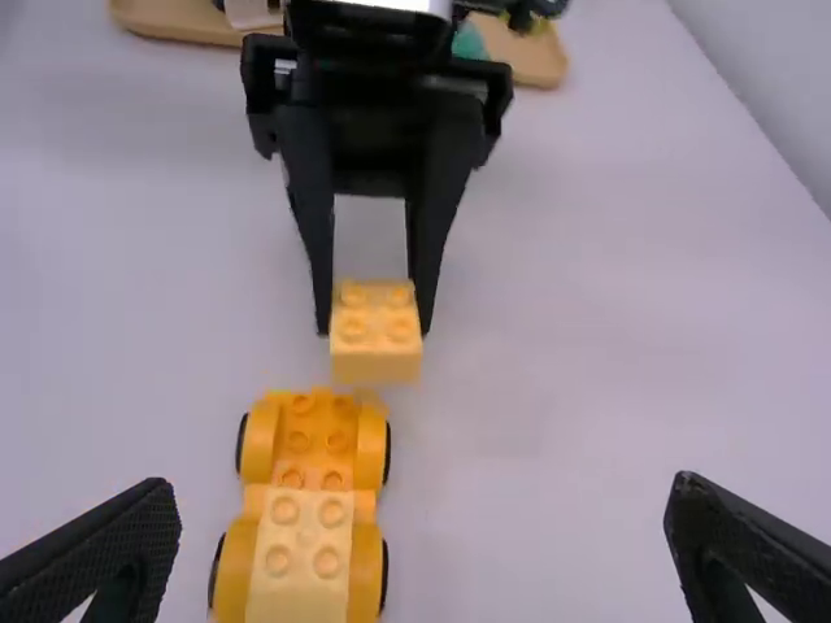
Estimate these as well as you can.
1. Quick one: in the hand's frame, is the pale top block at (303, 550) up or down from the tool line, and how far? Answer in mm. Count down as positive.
70
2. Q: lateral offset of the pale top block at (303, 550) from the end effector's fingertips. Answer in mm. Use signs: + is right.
-39
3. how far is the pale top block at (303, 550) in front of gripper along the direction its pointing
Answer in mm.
47
